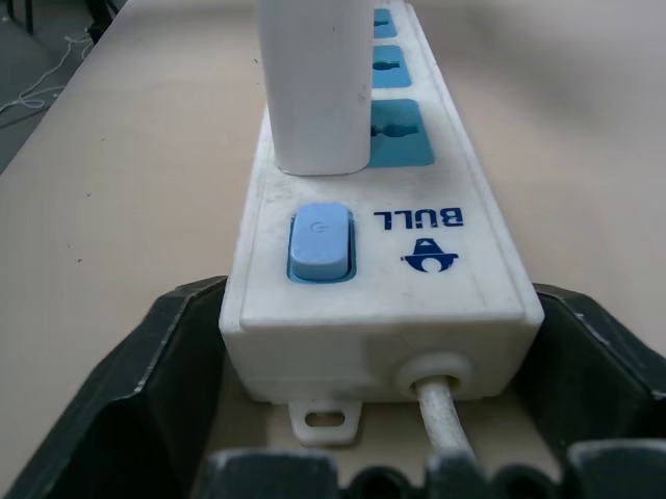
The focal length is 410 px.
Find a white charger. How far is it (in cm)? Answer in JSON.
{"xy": [378, 283], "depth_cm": 7.5}
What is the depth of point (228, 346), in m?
0.074
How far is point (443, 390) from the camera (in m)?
0.076
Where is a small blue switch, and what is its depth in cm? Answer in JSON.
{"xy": [319, 231], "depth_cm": 7.9}
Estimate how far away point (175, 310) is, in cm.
7.2
